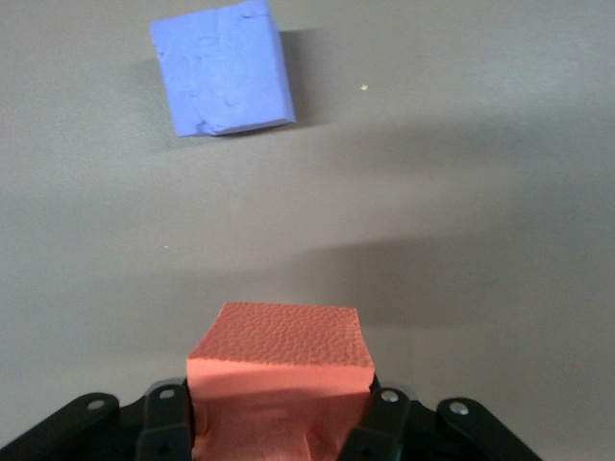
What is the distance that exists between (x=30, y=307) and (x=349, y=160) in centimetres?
28.2

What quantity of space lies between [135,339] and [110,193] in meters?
0.12

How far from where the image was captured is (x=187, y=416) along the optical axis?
0.344 feet

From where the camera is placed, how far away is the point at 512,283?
27.8cm

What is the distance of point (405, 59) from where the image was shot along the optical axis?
0.792 feet

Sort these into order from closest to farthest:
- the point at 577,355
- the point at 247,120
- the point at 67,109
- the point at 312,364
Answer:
the point at 312,364 < the point at 247,120 < the point at 67,109 < the point at 577,355

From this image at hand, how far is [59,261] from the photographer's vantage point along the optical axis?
0.29 meters

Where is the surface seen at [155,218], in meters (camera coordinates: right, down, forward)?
(-0.116, -0.012, 0.277)

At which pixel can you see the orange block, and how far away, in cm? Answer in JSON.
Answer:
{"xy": [280, 347], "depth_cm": 12.9}

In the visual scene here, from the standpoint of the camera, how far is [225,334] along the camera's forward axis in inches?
5.42

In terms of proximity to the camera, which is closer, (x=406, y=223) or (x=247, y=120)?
(x=247, y=120)

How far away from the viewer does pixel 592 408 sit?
0.989 feet

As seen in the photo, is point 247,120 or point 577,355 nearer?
point 247,120

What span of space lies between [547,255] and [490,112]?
11.3 centimetres

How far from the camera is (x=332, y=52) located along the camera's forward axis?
0.795ft

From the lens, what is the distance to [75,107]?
25.9cm

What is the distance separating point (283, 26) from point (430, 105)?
0.11 metres

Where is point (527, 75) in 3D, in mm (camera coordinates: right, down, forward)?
(141, -104, 240)
